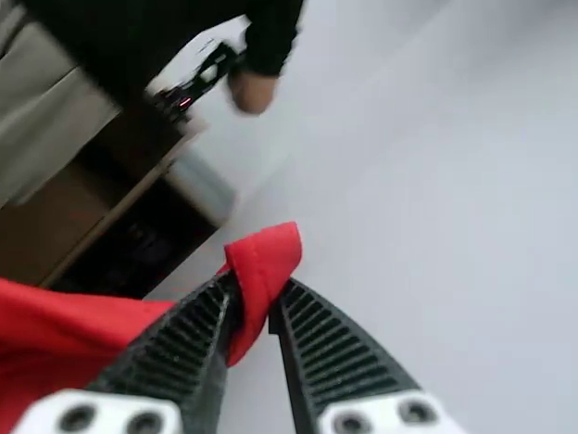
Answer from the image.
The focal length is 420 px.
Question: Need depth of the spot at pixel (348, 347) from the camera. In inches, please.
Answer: roughly 3.9 inches

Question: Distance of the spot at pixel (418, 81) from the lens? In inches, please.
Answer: roughly 47.3 inches

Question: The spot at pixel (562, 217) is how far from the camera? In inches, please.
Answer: roughly 24.7 inches

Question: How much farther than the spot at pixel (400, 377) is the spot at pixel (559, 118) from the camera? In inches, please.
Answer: roughly 26.4 inches

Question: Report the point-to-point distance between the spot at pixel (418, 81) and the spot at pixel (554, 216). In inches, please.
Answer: roughly 27.0 inches

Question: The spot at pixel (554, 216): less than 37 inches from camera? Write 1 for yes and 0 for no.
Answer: 1

